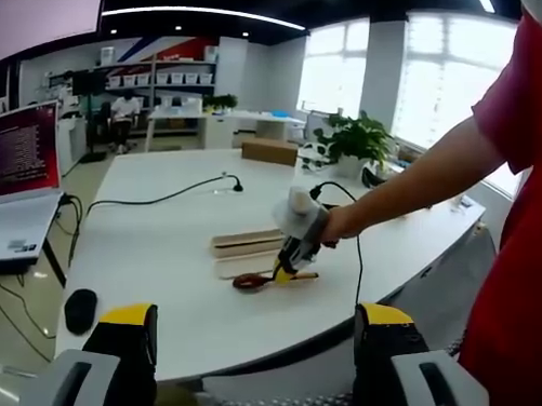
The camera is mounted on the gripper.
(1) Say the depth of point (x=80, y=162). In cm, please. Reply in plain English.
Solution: 297.6 cm.
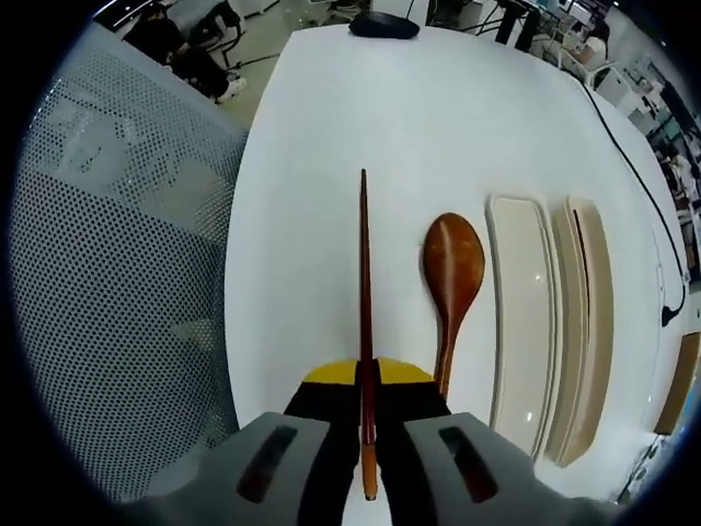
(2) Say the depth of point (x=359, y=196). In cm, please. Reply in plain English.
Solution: 15.0 cm.
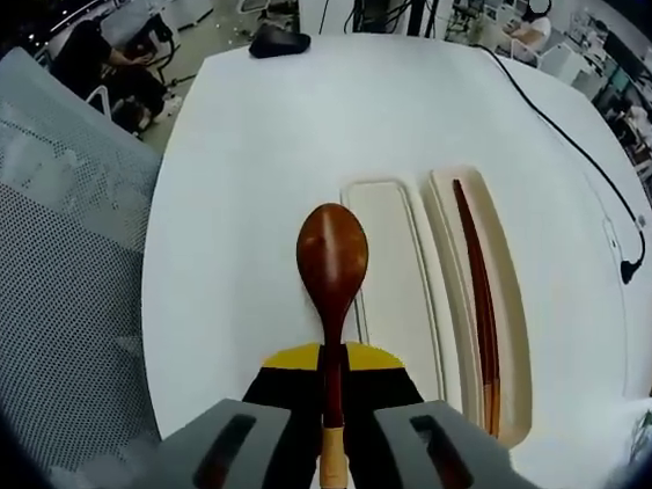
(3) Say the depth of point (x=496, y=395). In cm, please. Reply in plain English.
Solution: 11.9 cm.
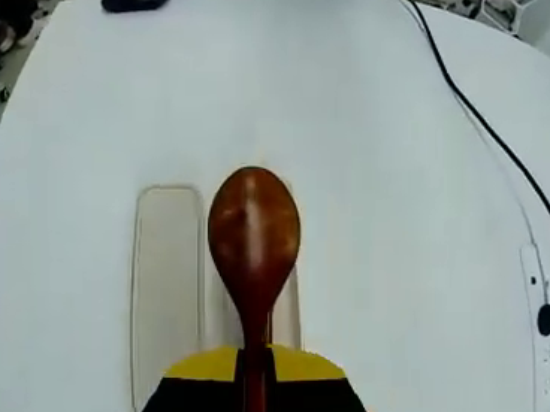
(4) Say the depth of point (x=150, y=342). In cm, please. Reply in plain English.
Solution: 19.8 cm.
